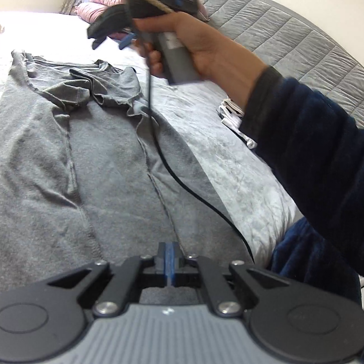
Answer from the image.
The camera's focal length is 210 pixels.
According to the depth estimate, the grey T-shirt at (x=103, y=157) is 25cm from the camera.
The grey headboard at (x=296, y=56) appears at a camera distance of 79cm.
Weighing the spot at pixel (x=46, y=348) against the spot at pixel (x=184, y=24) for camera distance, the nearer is the spot at pixel (x=46, y=348).
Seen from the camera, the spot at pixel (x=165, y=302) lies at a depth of 16cm.
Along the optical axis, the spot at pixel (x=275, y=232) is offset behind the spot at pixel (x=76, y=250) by 20cm.
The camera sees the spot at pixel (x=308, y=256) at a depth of 28cm.
